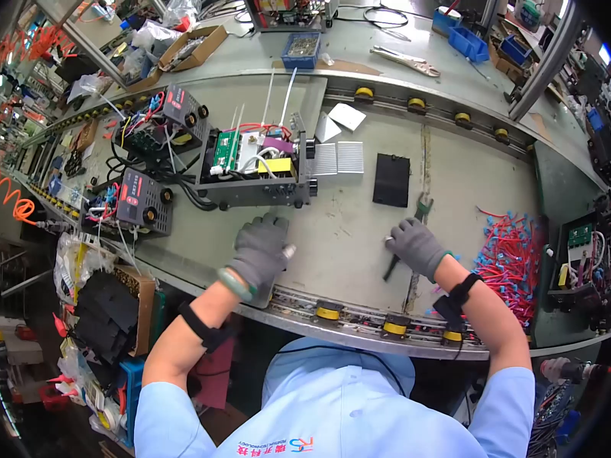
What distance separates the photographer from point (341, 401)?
0.714 feet

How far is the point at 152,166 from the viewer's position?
530 mm

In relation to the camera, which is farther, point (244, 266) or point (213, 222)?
point (213, 222)

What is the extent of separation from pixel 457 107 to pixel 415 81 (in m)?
0.141

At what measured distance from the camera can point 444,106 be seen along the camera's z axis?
0.509 m

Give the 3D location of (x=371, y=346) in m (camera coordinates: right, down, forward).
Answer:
(0.128, 0.220, 0.390)

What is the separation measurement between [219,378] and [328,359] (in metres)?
0.668

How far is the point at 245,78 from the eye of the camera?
602 mm

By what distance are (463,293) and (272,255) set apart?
0.330 m

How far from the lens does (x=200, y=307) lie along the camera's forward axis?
0.989 feet

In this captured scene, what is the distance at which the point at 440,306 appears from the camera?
1.209 ft

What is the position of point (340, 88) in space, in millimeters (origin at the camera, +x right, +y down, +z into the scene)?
(101, -385, 554)

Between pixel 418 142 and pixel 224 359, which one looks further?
pixel 224 359

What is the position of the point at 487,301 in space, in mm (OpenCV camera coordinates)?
(287, 114, 271)

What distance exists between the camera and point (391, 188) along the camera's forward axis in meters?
0.513

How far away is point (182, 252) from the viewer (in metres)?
0.490

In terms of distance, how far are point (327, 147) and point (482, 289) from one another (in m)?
0.467

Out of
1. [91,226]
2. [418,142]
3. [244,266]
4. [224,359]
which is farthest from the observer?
[224,359]

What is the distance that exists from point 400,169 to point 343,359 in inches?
18.00

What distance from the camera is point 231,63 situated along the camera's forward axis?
0.626 metres

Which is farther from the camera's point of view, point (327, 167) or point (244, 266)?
point (327, 167)

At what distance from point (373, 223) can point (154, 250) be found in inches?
21.19

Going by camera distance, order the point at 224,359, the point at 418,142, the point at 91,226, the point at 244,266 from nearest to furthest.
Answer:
the point at 244,266, the point at 91,226, the point at 418,142, the point at 224,359
